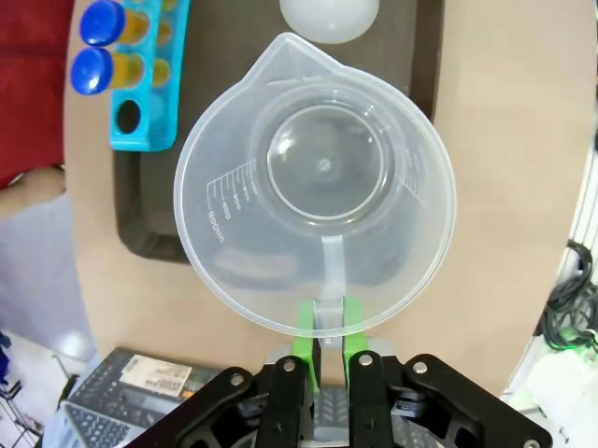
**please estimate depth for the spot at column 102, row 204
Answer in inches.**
13.1 inches

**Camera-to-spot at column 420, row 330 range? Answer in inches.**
14.4 inches

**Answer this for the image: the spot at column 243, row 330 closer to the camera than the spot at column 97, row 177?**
no

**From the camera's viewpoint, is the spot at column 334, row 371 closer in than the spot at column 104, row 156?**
no

